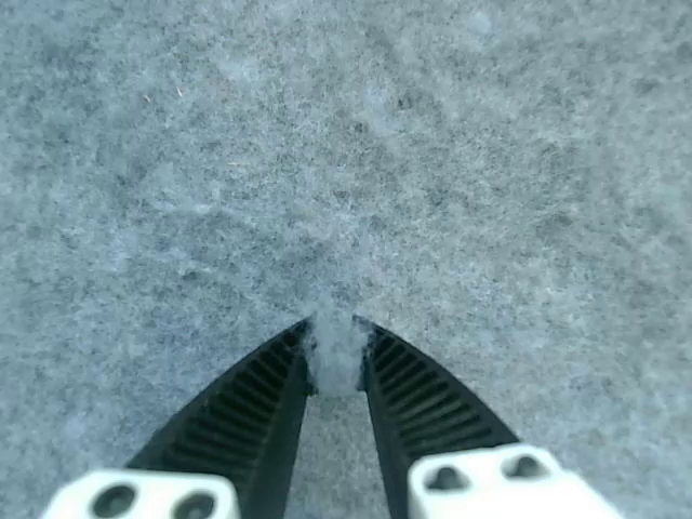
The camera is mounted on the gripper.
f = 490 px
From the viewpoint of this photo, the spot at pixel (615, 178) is 13 cm away.
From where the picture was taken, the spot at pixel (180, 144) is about 14 cm away.
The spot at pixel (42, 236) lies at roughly 14 cm from the camera.
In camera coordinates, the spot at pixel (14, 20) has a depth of 14 cm.
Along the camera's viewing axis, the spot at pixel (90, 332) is 14 cm out.
